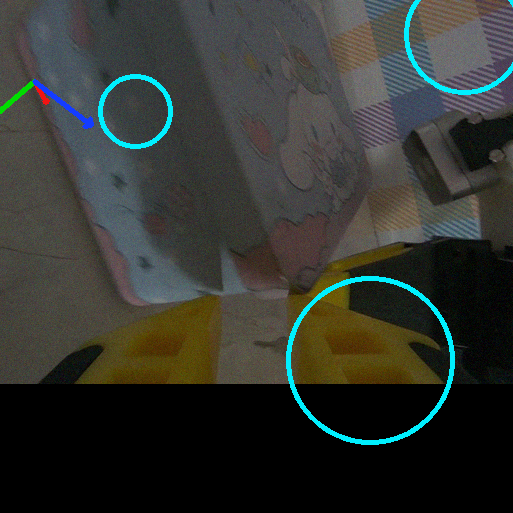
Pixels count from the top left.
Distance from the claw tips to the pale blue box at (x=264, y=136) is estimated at 5 centimetres.
